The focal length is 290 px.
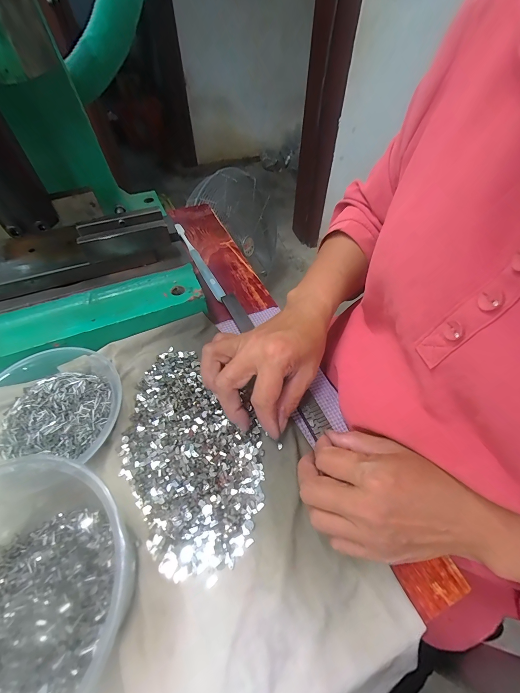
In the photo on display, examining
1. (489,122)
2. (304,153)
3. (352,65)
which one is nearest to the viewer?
(489,122)

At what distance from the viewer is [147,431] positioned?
0.256 metres

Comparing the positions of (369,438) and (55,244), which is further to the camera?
(55,244)

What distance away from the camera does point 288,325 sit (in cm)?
25.2

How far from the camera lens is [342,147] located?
1327 millimetres

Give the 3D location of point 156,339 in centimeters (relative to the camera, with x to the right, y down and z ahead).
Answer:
(-11.3, -0.8, 31.4)

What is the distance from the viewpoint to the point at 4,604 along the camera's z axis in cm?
18.3

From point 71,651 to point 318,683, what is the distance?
0.152 meters

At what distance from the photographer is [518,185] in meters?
0.145

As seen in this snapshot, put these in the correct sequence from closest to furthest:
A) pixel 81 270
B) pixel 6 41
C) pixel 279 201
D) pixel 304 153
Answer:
1. pixel 6 41
2. pixel 81 270
3. pixel 304 153
4. pixel 279 201

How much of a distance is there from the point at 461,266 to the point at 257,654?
0.891 ft

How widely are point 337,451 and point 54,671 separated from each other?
213 mm

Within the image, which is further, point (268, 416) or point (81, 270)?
point (81, 270)

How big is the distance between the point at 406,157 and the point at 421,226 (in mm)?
98

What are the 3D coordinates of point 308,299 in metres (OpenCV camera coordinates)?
(0.048, -0.046, 0.282)

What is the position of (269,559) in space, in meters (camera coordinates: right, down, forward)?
(0.007, 0.155, 0.209)

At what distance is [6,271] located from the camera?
285mm

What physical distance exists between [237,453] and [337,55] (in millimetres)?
1491

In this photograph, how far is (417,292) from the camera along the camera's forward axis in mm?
195

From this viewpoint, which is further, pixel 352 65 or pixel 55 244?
pixel 352 65

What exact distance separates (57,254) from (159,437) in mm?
224

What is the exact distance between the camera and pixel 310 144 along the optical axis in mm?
1380

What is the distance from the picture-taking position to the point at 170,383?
281 millimetres
